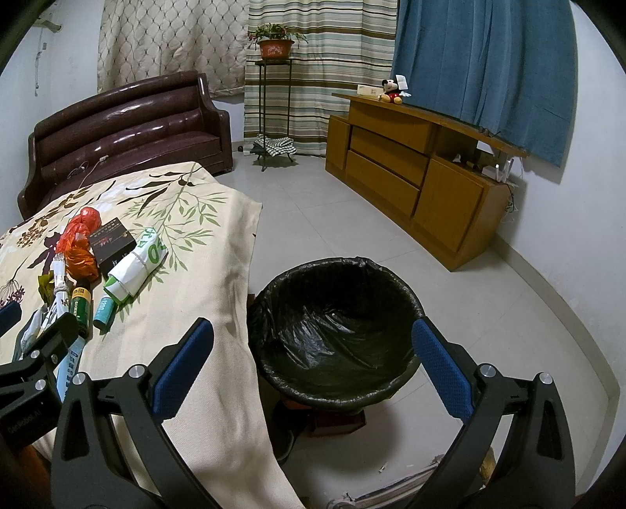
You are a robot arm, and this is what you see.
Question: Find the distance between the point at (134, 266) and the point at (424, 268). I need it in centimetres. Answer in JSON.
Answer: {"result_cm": 120.1}

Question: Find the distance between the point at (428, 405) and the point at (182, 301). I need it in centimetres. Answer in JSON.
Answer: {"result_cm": 79.1}

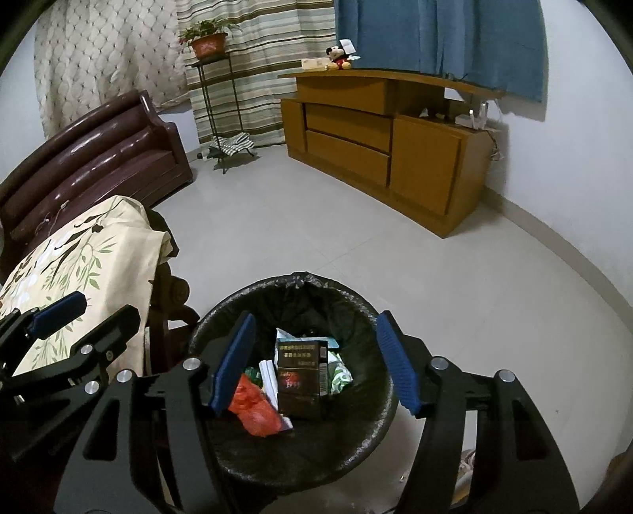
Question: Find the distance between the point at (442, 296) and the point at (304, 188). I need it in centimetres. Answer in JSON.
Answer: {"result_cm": 101.8}

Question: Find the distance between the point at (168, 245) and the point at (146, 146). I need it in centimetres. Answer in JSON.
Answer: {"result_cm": 202.7}

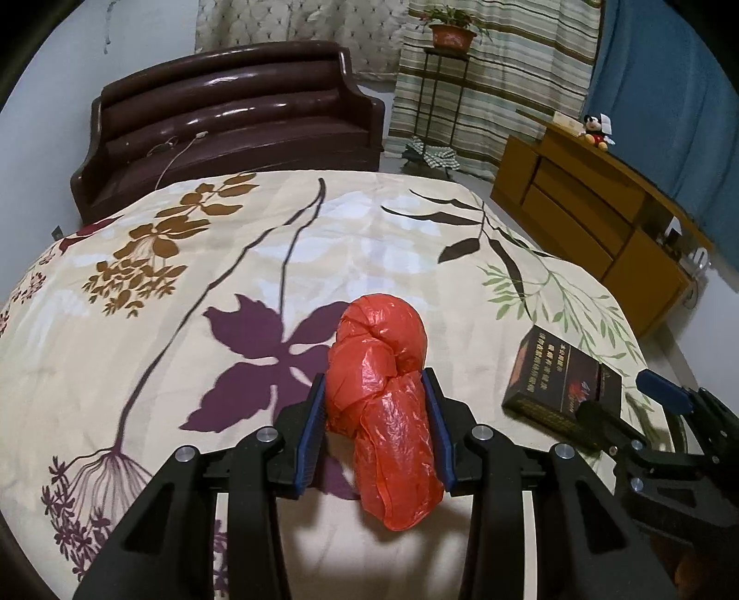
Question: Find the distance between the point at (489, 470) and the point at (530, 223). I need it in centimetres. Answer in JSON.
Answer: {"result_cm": 174.5}

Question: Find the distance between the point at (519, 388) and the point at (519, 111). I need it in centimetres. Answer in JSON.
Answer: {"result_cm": 188.0}

